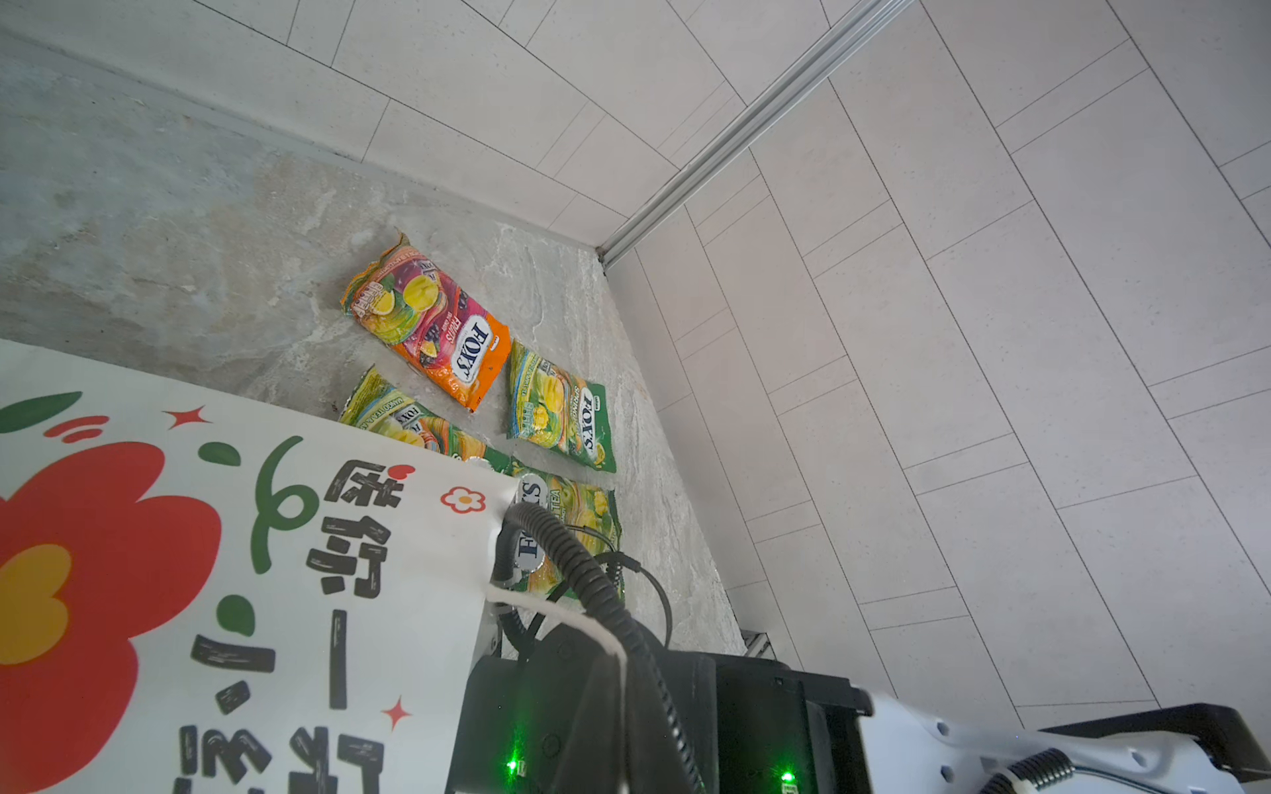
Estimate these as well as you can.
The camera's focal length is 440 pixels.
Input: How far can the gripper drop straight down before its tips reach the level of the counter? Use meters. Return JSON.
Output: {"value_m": 0.322}
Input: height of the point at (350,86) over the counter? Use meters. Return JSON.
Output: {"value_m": 0.059}
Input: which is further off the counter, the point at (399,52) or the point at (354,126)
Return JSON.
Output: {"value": "point at (399,52)"}
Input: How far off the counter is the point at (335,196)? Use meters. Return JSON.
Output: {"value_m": 0.000}
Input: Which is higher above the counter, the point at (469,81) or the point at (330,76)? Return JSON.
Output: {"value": "point at (469,81)"}
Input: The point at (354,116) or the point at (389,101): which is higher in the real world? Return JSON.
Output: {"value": "point at (389,101)"}
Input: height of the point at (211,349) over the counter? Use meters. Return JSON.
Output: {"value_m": 0.000}
